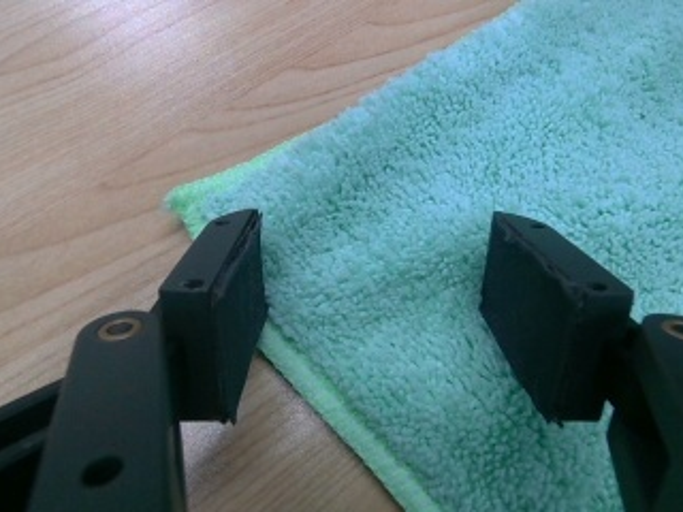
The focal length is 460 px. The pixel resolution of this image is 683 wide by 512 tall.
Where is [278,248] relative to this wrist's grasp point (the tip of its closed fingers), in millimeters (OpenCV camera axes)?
(-24, -4, -13)

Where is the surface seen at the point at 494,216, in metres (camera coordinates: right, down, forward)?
(0.030, -0.008, 0.091)

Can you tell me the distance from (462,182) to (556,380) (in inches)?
1.95

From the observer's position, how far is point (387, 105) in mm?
111

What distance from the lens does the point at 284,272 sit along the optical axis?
97mm

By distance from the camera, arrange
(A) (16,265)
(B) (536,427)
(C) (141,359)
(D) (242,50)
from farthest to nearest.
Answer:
1. (D) (242,50)
2. (A) (16,265)
3. (B) (536,427)
4. (C) (141,359)

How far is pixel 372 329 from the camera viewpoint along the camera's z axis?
92 mm

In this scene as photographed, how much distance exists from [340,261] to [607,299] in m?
0.05

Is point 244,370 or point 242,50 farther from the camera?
point 242,50

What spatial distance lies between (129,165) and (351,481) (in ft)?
0.31

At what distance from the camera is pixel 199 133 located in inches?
5.00

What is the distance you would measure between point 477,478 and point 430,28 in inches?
4.98

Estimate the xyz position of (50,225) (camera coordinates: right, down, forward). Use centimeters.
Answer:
(-7.3, -0.8, 11.5)

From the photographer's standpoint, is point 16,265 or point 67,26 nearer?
point 16,265

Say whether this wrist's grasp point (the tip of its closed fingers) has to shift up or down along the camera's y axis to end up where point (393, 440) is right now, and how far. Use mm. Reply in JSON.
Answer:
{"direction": "down", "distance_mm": 32}

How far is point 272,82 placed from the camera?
0.440 ft

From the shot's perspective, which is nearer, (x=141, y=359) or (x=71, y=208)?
(x=141, y=359)

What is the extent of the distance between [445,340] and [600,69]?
0.09m

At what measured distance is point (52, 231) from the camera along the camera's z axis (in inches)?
4.52

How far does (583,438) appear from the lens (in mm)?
84

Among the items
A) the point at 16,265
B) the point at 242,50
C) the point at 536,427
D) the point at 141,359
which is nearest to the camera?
the point at 141,359

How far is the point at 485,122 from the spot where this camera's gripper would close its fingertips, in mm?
43

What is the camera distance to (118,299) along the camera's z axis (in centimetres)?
10.8

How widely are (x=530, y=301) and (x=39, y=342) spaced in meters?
0.10

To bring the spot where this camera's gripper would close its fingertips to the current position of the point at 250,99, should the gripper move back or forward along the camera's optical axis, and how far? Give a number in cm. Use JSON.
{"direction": "forward", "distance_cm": 2.0}

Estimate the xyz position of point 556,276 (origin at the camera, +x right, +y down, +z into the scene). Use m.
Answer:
(0.034, 0.003, 0.072)

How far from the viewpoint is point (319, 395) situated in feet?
0.31
